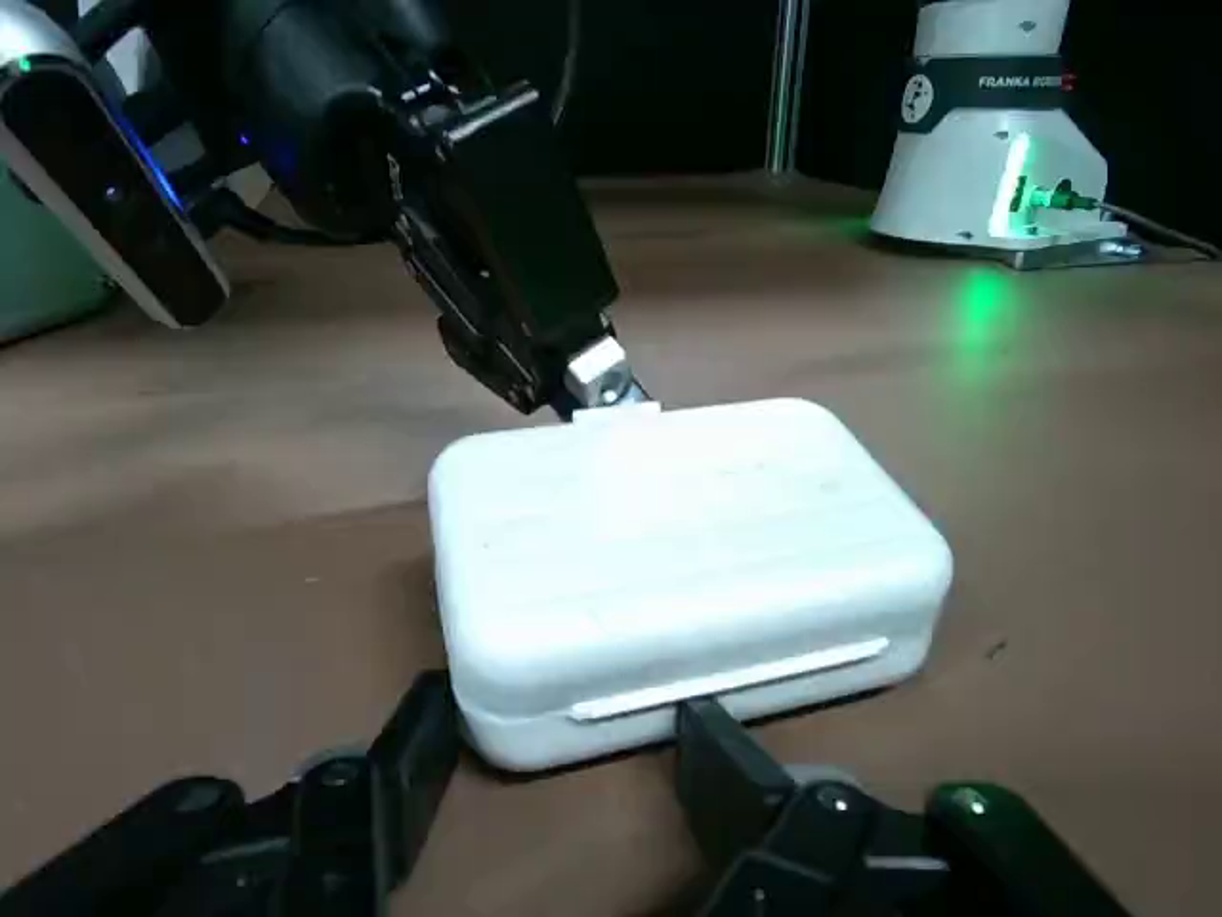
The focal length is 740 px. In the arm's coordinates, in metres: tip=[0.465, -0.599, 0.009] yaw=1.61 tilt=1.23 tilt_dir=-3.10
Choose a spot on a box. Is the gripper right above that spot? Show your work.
Box: pixel (669, 545)
Where the gripper would land: (575, 709)
Error right in the image ≈ 0.019 m
Error up in the image ≈ 0.011 m
Image right, in the arm's axes = (cos(yaw), sin(yaw)) = (cos(1.61), sin(1.61)) = (-0.039, 0.999)
Image up, in the arm's axes = (-sin(yaw), cos(yaw)) = (-0.999, -0.039)
Move = error right × image right + error up × image up = 0.019 × (-0.039, 0.999) + 0.011 × (-0.999, -0.039) = (-0.012, 0.019) m
Target = tip + move = (0.465, -0.599) + (-0.012, 0.019) = (0.453, -0.580) m
Distance to move = √((-0.012)² + 0.019²) = 0.022 m
Lined up (within 0.02 m)? 0.022 ≥ 0.02, so no
